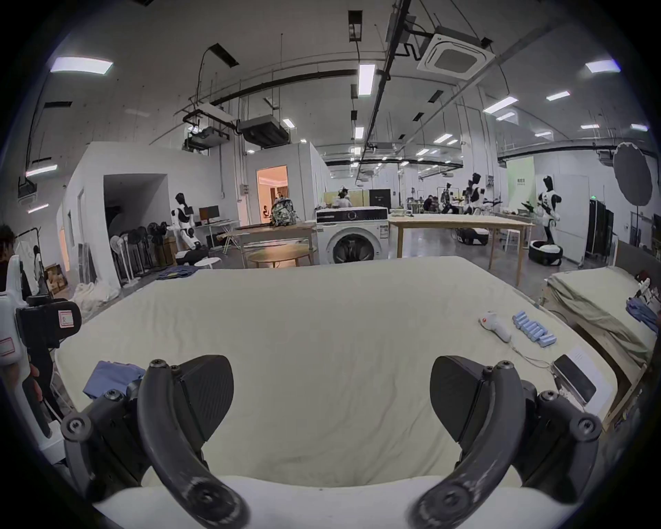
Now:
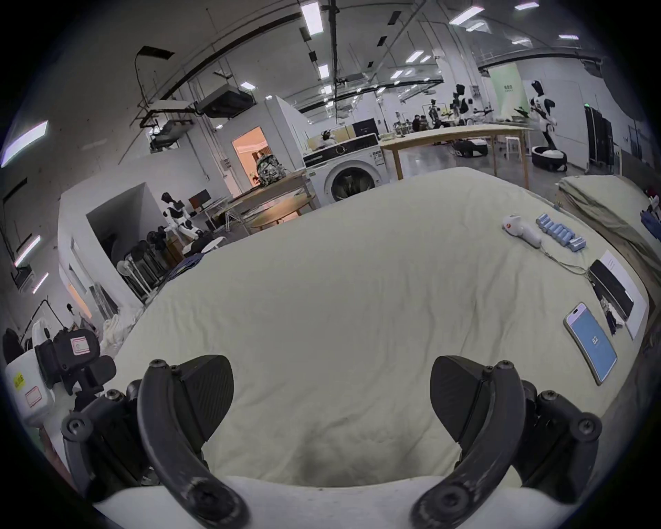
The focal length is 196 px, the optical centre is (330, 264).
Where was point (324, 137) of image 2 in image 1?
[341, 195]
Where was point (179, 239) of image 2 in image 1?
[176, 242]
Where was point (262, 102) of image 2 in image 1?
[296, 144]
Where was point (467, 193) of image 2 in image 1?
[455, 283]
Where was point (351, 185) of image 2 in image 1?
[352, 250]
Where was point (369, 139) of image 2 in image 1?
[380, 212]
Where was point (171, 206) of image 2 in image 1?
[182, 208]
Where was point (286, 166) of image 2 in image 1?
[299, 214]
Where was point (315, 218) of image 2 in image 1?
[313, 273]
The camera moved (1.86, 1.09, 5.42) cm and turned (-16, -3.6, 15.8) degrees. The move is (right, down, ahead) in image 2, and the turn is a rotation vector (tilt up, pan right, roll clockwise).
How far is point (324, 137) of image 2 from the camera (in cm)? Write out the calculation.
Match in image 1: (341, 195)
Lens distortion: too large to triangulate
Depth ≈ 559.6 cm
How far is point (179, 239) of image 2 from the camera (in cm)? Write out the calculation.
Match in image 1: (176, 242)
Lens distortion: too large to triangulate
Depth ≈ 412.4 cm
